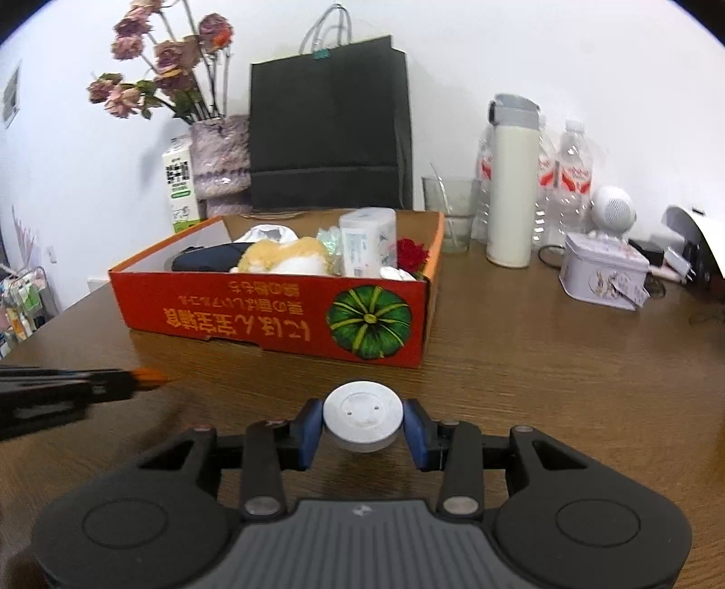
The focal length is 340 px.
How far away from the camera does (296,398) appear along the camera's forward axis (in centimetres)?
22.0

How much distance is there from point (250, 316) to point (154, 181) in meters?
0.727

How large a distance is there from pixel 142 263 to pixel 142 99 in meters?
0.375

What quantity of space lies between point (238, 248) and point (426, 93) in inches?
15.44

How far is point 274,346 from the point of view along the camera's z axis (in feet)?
0.864

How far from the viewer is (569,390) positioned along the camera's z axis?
21.1 centimetres

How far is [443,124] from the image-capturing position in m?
0.471

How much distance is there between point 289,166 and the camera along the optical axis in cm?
47.6

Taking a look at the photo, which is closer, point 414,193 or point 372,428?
point 372,428

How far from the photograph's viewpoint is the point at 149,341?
0.288 meters

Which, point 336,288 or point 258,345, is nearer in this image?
point 336,288

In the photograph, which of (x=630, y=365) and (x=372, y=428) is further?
(x=630, y=365)

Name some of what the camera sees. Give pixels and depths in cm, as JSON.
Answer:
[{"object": "plush toy", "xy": [285, 255], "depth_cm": 31.6}, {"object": "white thermos", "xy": [512, 181], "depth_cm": 36.3}, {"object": "milk carton", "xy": [181, 185], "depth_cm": 55.6}, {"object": "black paper bag", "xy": [330, 127], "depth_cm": 42.9}, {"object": "small tin", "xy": [602, 276], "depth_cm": 30.9}, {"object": "red cardboard box", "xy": [254, 312], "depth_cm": 24.8}]

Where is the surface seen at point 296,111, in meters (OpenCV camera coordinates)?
(-0.105, -0.326, 0.431)

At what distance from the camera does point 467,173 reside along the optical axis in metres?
0.502

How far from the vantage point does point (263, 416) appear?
0.205m

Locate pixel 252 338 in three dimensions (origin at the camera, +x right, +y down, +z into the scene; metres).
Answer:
(-0.092, 0.010, 0.265)

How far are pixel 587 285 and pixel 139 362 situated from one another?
47.1 centimetres
